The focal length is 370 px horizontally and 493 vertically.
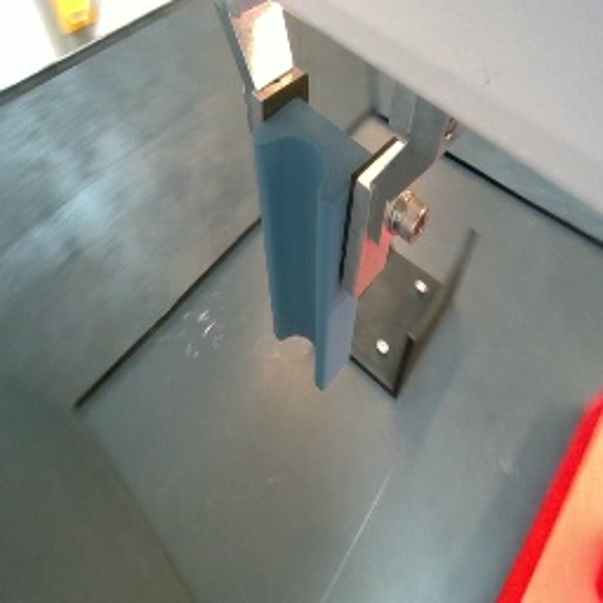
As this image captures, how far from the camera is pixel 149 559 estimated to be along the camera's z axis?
274 millimetres

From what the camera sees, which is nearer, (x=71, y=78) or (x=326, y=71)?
(x=71, y=78)

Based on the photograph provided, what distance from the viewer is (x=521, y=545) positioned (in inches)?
11.32

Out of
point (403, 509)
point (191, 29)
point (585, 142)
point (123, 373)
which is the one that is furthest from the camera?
point (191, 29)

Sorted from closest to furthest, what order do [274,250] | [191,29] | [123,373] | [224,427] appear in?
[274,250], [224,427], [123,373], [191,29]

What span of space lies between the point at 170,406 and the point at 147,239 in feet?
0.44

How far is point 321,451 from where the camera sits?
1.075 feet

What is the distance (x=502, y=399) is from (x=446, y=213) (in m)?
0.20

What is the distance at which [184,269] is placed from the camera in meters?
0.40

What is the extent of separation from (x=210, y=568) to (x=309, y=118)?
0.27m

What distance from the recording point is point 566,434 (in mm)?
328

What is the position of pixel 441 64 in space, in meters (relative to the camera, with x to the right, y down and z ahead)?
(0.027, -0.033, 0.068)

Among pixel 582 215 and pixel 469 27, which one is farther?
pixel 582 215

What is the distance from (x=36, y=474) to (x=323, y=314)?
25.8cm

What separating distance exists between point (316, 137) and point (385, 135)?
18.02 inches

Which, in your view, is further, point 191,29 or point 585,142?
point 191,29

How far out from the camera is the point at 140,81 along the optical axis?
0.39 metres

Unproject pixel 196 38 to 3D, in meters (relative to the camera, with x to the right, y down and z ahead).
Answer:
(-0.114, -0.232, 0.427)

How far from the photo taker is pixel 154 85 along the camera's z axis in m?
0.40

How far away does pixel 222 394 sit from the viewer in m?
0.36

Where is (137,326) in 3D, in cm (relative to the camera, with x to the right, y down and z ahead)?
(-16.1, 1.7, 37.7)

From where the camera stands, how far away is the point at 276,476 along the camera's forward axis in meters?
0.32

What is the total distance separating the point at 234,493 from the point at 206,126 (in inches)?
11.90
